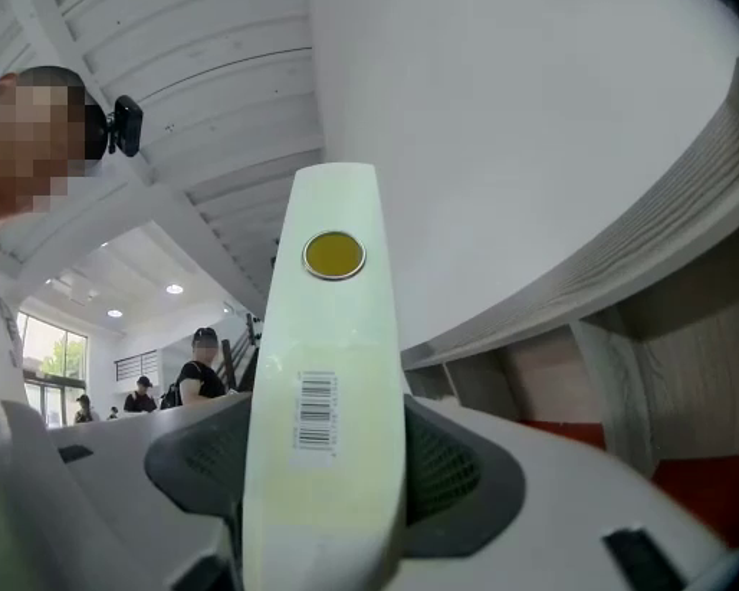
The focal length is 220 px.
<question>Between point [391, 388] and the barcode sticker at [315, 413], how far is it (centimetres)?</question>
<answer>~3.1 centimetres</answer>
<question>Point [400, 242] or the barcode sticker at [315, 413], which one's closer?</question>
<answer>The barcode sticker at [315, 413]</answer>
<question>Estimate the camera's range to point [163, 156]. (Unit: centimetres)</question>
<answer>~90.7 centimetres</answer>
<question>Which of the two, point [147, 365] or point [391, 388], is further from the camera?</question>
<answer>Point [147, 365]</answer>
